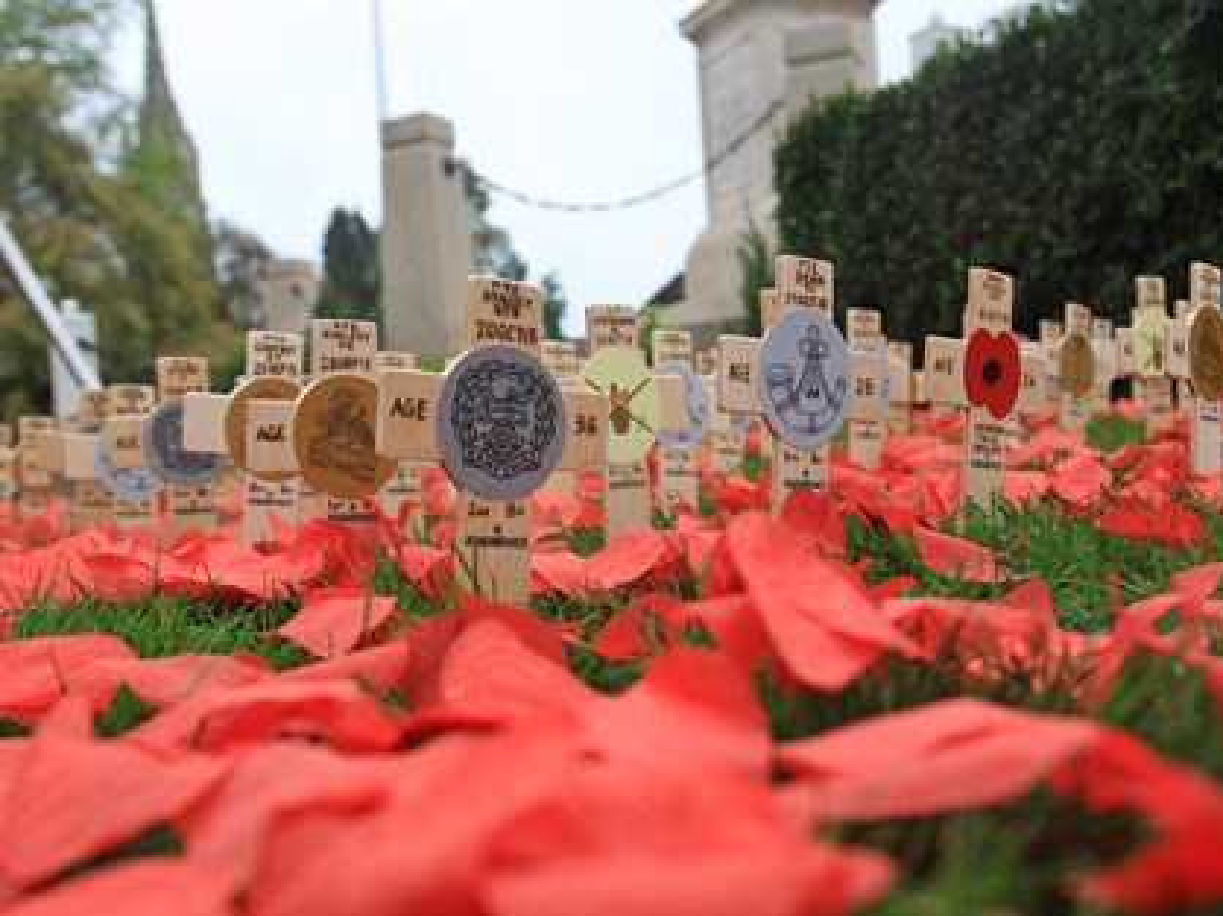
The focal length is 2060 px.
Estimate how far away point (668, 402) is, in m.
0.779
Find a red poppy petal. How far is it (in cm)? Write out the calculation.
Position in the image: (931, 759)
Edges: (797, 779), (1098, 736)
Apparent size = √((1098 − 797)² + (779 − 736)²) = 304 px
Physical size ≈ 5.5 cm
Depth = focal length × physical size / apparent size = 2060 × 5.5 / 304 = 37.3 cm
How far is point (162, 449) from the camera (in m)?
0.886
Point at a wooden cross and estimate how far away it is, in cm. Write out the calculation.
Position in the image: (493, 431)
Edges: (490, 276), (495, 598)
Apparent size = √((495 − 490)² + (598 − 276)²) = 322 px
Physical size ≈ 9.4 cm
Depth = focal length × physical size / apparent size = 2060 × 9.4 / 322 = 60.1 cm
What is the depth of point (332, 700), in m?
0.440
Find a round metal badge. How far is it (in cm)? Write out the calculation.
Position in the image: (498, 422)
Edges: (495, 346), (501, 498)
Apparent size = √((501 − 495)² + (498 − 346)²) = 152 px
Physical size ≈ 4.5 cm
Depth = focal length × physical size / apparent size = 2060 × 4.5 / 152 = 61.0 cm
